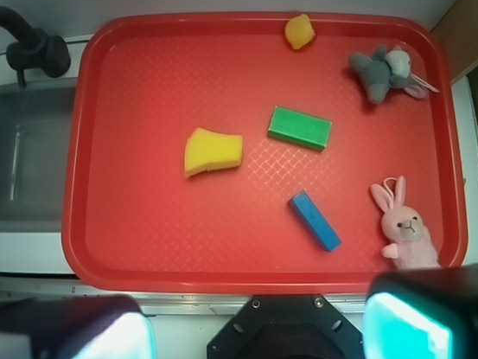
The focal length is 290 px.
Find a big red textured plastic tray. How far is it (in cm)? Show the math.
Location: (93, 160)
Endpoints: (69, 153), (458, 153)
Span in pixels = 458 - 69 = 389 px
Real span: about 40.9 cm
Distance from the camera = focal length * real span / span in pixels = 290 * 40.9 / 389 = 30.5 cm
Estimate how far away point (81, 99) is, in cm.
29.5
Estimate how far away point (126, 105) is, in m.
0.310
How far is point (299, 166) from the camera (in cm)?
30.4
